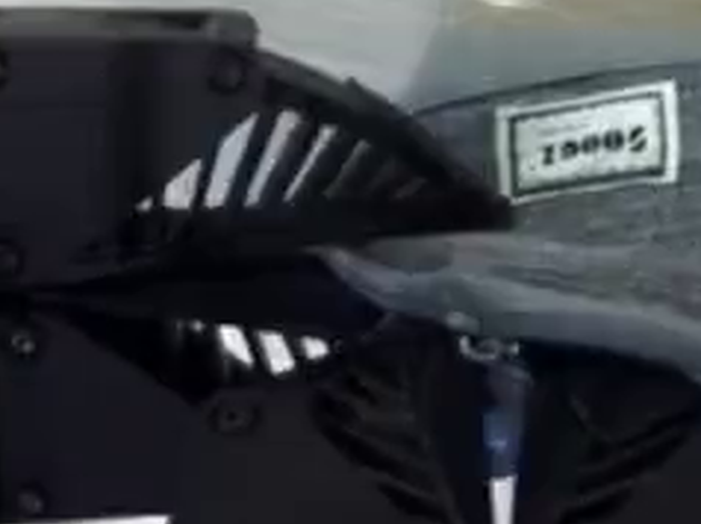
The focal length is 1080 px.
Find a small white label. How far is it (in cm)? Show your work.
Position in the image: (584, 142)
Edge pixels: (499, 151), (674, 131)
Size in pixels = sqrt((674 - 499)^2 + (151 - 131)^2) = 176 px
Actual size: about 3.5 cm
Depth = focal length * actual size / size in pixels = 1080 * 3.5 / 176 = 21.5 cm
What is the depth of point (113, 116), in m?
0.16
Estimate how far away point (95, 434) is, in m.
0.18
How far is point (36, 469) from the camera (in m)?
0.18
